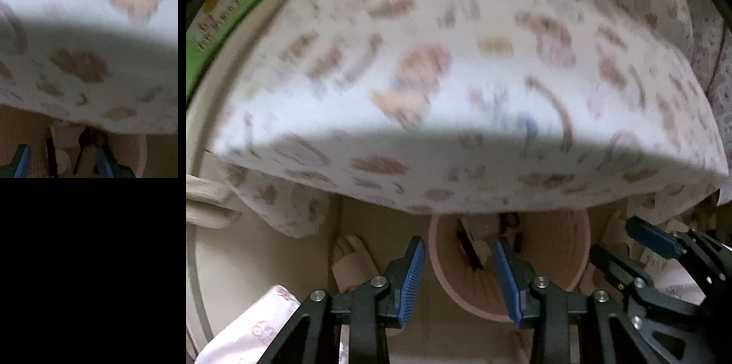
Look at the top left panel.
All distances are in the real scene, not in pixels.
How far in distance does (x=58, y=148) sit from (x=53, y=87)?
1.156 feet

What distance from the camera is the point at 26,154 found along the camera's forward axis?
10.5 centimetres

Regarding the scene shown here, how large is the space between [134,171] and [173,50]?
0.761 feet

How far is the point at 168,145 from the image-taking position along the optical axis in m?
0.451

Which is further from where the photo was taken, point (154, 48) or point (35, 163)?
point (35, 163)

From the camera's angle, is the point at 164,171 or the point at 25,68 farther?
the point at 164,171

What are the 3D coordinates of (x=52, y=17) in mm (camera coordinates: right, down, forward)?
(-14, -28, 72)

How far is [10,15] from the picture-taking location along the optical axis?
0.075 meters

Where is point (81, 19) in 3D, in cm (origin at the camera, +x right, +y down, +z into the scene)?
(-0.2, -2.6, 7.1)

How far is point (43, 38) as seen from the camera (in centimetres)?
8.0

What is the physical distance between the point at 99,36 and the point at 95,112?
0.336 feet

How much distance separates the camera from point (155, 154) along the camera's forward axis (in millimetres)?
446

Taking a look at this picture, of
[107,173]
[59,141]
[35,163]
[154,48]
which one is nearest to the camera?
[154,48]

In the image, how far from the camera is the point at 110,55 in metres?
0.079

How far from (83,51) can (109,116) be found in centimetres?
9.3

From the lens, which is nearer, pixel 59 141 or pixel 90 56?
pixel 90 56

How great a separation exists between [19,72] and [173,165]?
1.494ft

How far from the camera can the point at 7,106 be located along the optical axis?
0.984ft

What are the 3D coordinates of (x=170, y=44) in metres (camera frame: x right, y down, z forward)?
(0.030, -0.017, 0.066)

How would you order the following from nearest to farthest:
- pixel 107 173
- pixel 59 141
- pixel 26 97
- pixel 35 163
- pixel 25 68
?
pixel 107 173
pixel 25 68
pixel 26 97
pixel 35 163
pixel 59 141

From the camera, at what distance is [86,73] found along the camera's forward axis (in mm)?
100

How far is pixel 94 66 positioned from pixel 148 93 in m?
0.034

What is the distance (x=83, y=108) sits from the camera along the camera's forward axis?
0.162 metres
